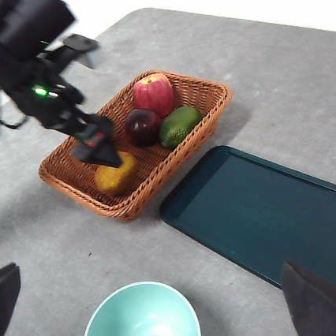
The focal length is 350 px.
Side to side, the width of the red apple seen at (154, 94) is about 7.1 cm.
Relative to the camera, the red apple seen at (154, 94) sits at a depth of 58.2 cm.
